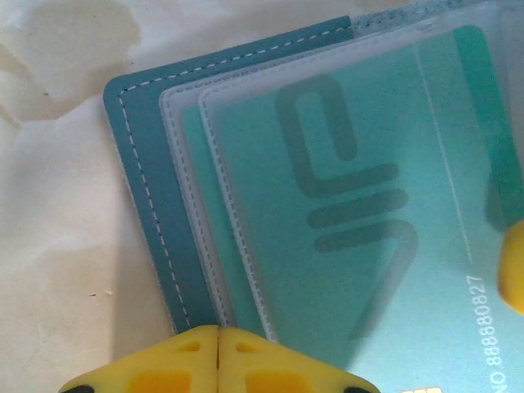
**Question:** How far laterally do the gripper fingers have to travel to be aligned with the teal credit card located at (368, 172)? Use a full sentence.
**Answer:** Taken left-right from the claw, the teal credit card located at (368, 172) is located 3.2 centimeters right.

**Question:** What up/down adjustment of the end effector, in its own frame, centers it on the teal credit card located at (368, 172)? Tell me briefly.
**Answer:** Go 4.1 centimeters up.

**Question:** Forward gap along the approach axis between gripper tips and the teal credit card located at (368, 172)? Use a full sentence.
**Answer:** For the fingertips to be even with the teal credit card located at (368, 172), the arm must advance 0.8 centimeters.

